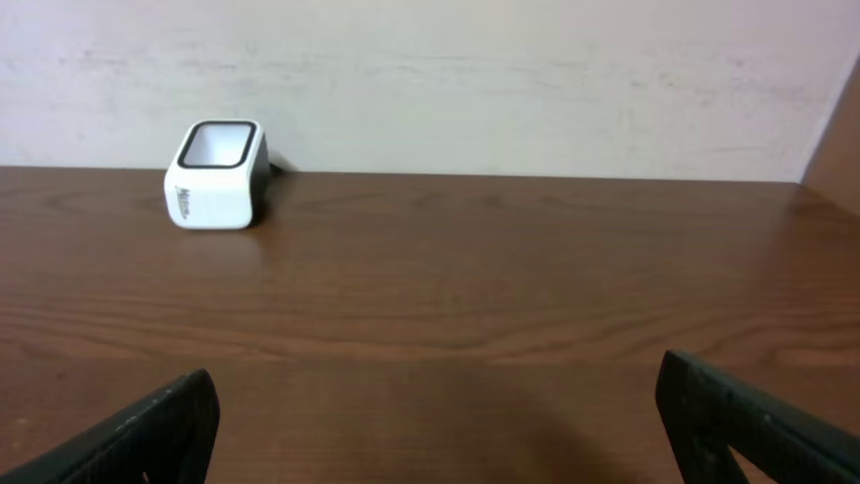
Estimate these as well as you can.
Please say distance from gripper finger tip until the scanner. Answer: 16.0 inches
